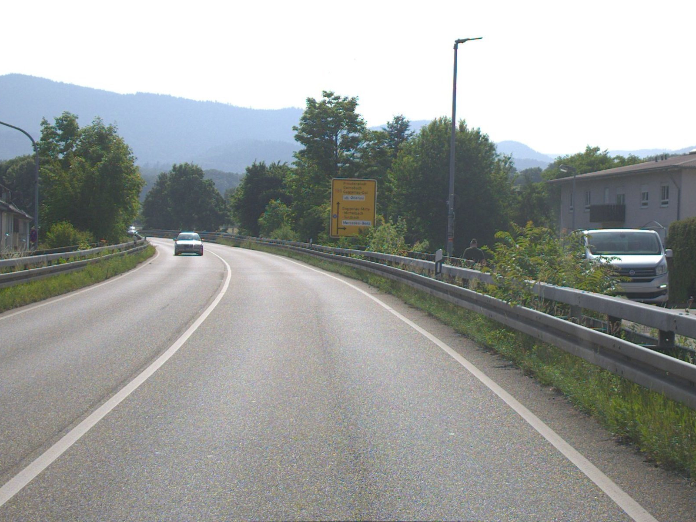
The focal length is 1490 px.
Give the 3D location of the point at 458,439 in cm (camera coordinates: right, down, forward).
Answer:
(82, 131, 1105)

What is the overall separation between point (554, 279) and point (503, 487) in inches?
356

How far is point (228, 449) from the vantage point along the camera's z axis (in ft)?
34.1

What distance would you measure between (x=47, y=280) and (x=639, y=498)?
2705 cm

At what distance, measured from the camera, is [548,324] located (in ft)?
53.6

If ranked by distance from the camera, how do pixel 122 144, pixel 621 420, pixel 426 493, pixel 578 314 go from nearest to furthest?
pixel 426 493 < pixel 621 420 < pixel 578 314 < pixel 122 144

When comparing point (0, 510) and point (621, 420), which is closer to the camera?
point (0, 510)

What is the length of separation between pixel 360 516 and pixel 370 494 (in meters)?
0.66

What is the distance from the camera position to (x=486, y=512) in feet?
26.7

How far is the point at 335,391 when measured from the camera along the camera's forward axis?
14.0 metres

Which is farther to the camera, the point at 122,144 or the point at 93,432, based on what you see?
the point at 122,144

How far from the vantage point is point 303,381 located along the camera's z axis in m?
15.0

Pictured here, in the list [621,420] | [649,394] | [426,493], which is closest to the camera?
[426,493]

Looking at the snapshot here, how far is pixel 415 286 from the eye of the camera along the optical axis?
35532mm

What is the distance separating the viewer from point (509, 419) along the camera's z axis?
1207cm

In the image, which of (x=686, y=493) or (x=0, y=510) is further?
(x=686, y=493)

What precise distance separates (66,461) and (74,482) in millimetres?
861

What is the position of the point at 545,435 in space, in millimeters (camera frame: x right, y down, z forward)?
(1467, 1289, 11083)

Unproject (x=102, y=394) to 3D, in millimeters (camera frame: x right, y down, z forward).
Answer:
(-2259, 1225, 13739)

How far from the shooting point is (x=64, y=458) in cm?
993

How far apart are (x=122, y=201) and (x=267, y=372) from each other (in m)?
57.2

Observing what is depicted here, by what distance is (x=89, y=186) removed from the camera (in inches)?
2811

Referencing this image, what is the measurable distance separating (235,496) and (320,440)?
233 cm
